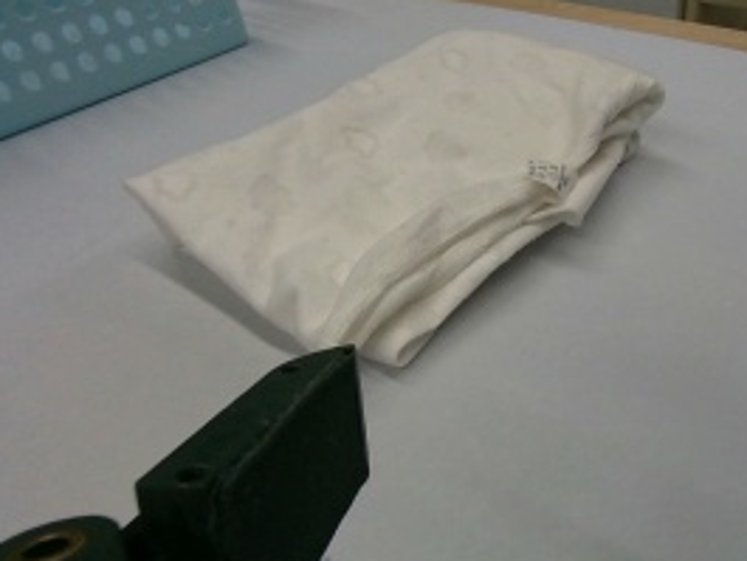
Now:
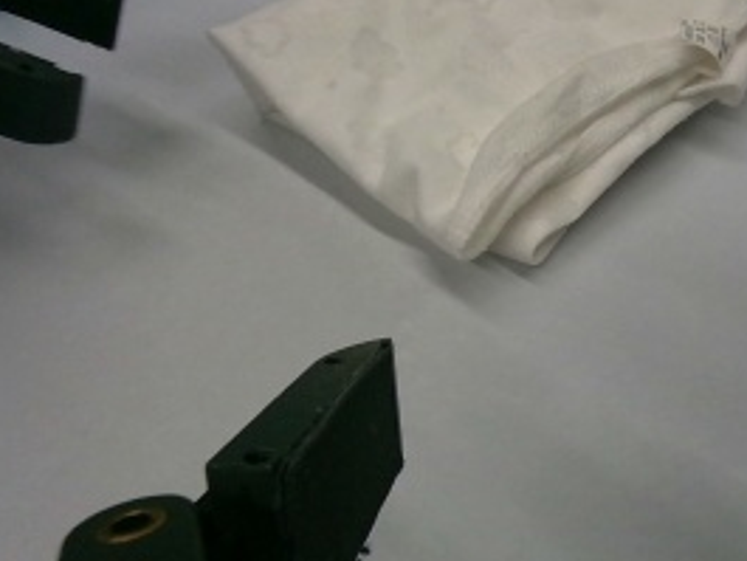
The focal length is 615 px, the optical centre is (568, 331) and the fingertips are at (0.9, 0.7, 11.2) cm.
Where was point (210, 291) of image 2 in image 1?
[107, 404]
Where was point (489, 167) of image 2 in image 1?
[356, 286]
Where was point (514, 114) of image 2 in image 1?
[381, 241]
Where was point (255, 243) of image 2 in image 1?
[154, 361]
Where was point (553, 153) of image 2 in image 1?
[416, 272]
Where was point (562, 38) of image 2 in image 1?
[432, 177]
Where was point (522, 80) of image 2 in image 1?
[395, 212]
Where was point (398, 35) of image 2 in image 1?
[293, 179]
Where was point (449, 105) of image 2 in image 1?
[332, 235]
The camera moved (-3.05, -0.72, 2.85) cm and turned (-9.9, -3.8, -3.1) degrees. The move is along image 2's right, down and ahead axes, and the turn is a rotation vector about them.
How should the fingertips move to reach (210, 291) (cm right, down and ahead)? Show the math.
In image 1: (107, 404)
Lens distortion: small
Corrected for the turn = (107, 404) rotated by (9.9, 3.8, 3.1) degrees = (168, 274)
Parallax in x = 168 - 210 = -42 px
Pixels from centre = 168 - 568 = -400 px
Depth = (focal length × move right - pixels from centre × move ahead) / parallax = (615 × (-3.05) - (-400) × 2.85) / (-42) = (-1875.75 - (-1140)) / (-42) = -735.75 / (-42) = 17.5 cm
Right of the camera = (x - centre x) × depth / focal length = (210 - 568) × 17.5 / 615 = -10.2 cm
Down from the camera = (y - centre y) × depth / focal length = (291 - 331) × 17.5 / 615 = -1.1 cm
Offset = (right, down, depth) - fingertips = (-10.2, -1.1, 17.5) - (0.9, 0.7, 11.2) = (-11.1, -1.8, 6.3) cm
Is that point where the fingertips would close? no
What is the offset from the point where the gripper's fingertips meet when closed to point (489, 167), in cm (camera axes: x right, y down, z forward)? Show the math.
In image 1: (356, 286)
Lens distortion: small
Corrected for the turn = (356, 286) rotated by (9.9, 3.8, 3.1) degrees = (401, 168)
Parallax in x = 401 - 489 = -88 px
Pixels from centre = 401 - 568 = -167 px
Depth = (focal length × move right - pixels from centre × move ahead) / parallax = (615 × (-3.05) - (-167) × 2.85) / (-88) = (-1875.75 - (-475.95)) / (-88) = -1399.8 / (-88) = 15.9 cm
Right of the camera = (x - centre x) × depth / focal length = (489 - 568) × 15.9 / 615 = -2.0 cm
Down from the camera = (y - centre y) × depth / focal length = (167 - 331) × 15.9 / 615 = -4.2 cm
Offset = (right, down, depth) - fingertips = (-2.0, -4.2, 15.9) - (0.9, 0.7, 11.2) = (-2.9, -4.9, 4.7) cm
Is that point where the fingertips would close? no
